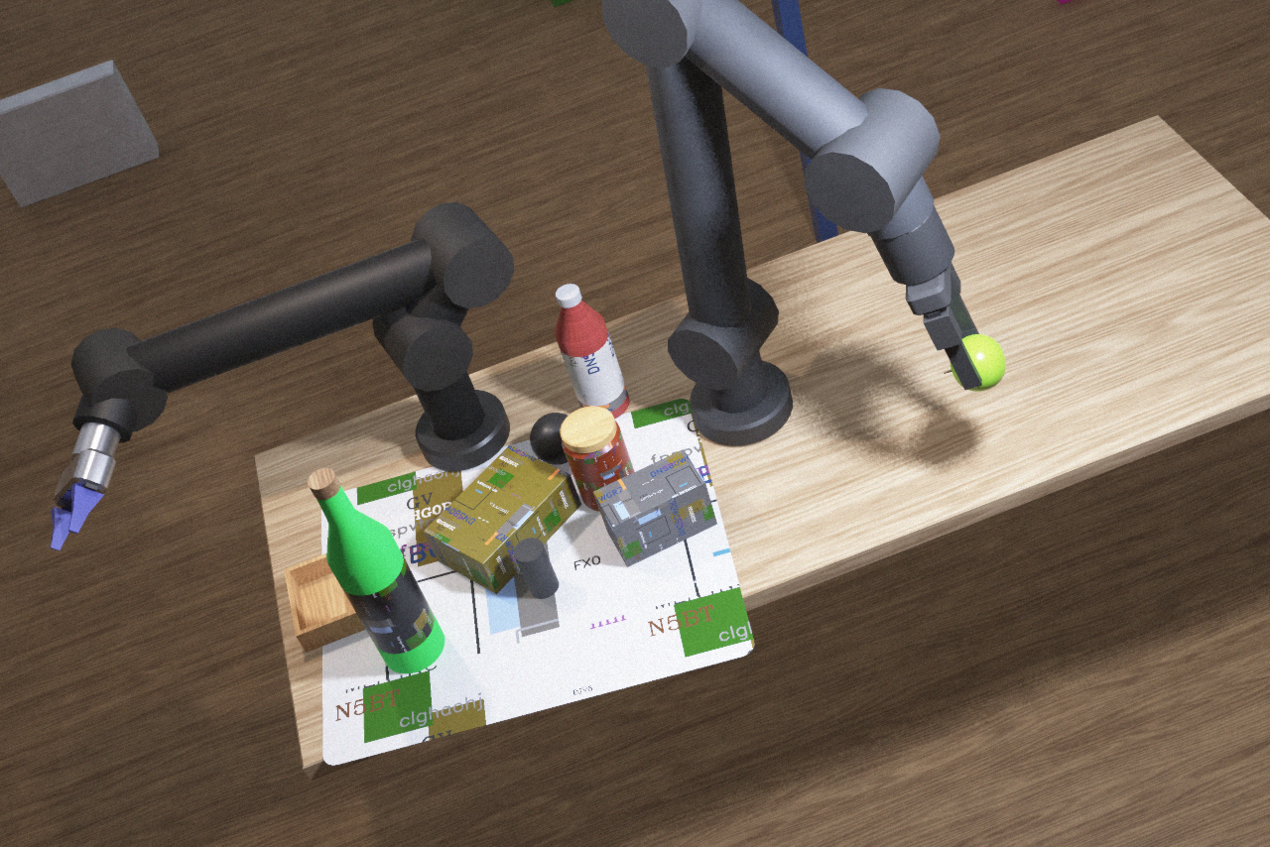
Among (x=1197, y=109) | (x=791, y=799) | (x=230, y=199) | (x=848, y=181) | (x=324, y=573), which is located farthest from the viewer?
(x=230, y=199)

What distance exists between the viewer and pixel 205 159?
160.59 inches

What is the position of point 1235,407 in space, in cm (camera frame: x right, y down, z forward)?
(69.9, -1.9, 179.5)

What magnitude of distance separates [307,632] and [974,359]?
837 mm

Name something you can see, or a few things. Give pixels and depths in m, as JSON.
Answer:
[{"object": "ball", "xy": [549, 438], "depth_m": 1.930}, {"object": "tray", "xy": [318, 605], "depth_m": 1.897}]

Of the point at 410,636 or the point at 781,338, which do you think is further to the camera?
the point at 781,338

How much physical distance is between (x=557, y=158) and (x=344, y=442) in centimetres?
175.6

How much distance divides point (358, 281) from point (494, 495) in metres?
0.307

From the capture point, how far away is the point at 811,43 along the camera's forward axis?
12.496 feet

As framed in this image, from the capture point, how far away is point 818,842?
230.8 cm

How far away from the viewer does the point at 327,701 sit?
70.59 inches

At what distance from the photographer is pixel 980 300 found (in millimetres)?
2012

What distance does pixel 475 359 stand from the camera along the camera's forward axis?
3262mm

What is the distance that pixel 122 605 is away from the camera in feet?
9.812

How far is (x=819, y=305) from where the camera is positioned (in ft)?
6.808

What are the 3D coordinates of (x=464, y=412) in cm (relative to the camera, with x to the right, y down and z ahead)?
(-21.8, -1.5, 197.6)

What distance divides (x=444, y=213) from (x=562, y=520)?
40.0 centimetres

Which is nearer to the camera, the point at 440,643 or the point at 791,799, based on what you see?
the point at 440,643
